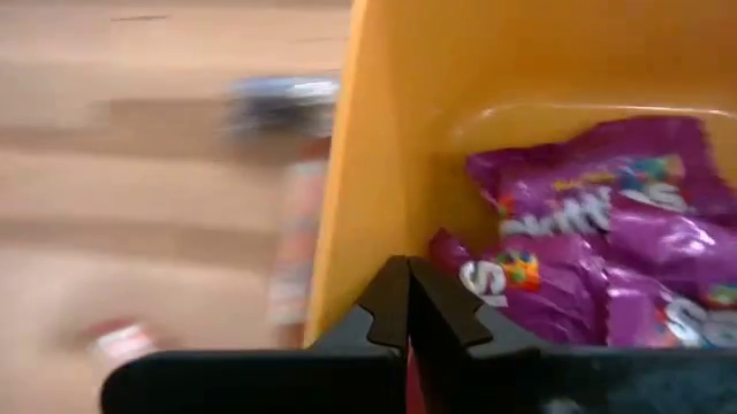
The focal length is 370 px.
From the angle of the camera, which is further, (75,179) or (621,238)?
(75,179)

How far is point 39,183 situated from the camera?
0.557 ft

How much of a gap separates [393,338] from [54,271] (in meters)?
0.179

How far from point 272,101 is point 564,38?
109 mm

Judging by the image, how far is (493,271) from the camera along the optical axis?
11.4 cm

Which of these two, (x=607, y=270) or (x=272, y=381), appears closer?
(x=272, y=381)

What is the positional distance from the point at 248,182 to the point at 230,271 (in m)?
0.039

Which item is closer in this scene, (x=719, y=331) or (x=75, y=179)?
(x=719, y=331)

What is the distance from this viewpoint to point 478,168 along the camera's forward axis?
0.137 m

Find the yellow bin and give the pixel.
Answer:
(392, 137)

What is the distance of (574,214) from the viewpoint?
0.388ft

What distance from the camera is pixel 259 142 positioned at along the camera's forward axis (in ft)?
0.529

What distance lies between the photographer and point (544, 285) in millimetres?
109

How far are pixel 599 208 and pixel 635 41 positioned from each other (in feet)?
0.190

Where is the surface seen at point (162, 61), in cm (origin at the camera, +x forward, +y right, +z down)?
(17.0, -9.8, -6.7)

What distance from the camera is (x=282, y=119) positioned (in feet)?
0.502

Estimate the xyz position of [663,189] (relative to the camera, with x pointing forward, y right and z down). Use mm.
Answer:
(120, 93, -6)

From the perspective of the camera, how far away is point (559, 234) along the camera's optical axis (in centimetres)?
11.6
